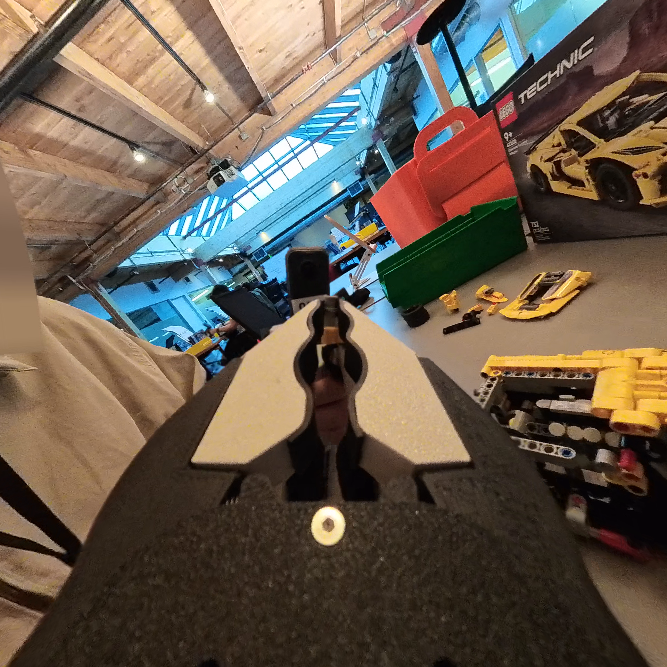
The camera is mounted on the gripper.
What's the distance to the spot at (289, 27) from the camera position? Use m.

Around 3.58 m.

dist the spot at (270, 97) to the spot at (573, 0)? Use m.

My estimate is 4.01 m.

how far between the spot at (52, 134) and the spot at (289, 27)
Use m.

Estimated: 3.08 m.

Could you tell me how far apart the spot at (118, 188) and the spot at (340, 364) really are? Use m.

It comes to 5.24 m.

